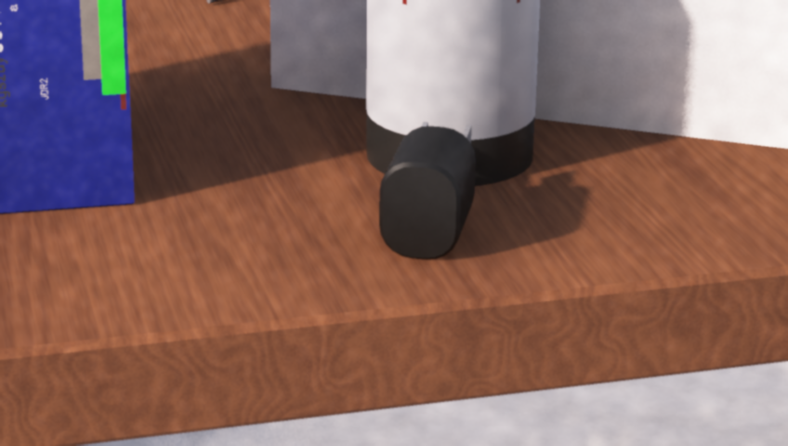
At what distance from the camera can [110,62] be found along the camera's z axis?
57.0 centimetres

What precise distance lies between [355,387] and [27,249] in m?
0.10

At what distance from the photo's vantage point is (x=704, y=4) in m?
0.63

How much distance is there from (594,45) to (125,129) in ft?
0.51

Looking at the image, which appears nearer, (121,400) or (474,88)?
(121,400)

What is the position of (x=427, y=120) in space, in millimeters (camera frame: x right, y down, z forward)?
(10, -30, 596)

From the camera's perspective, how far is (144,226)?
1.886ft

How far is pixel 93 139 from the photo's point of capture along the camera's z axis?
0.58 meters

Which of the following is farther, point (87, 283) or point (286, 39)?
point (286, 39)

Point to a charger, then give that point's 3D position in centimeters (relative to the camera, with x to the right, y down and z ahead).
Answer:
[427, 191], at (0.9, -0.8, 54.7)

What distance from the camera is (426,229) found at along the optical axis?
0.55 meters

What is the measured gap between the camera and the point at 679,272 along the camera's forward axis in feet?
1.81

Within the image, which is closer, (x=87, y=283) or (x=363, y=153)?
(x=87, y=283)

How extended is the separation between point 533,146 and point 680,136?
0.05 m

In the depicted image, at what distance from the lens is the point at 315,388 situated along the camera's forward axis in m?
0.53

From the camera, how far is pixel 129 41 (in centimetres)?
72.3

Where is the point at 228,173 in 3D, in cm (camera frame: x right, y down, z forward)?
(-5.0, -1.5, 61.2)

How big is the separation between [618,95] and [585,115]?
13mm
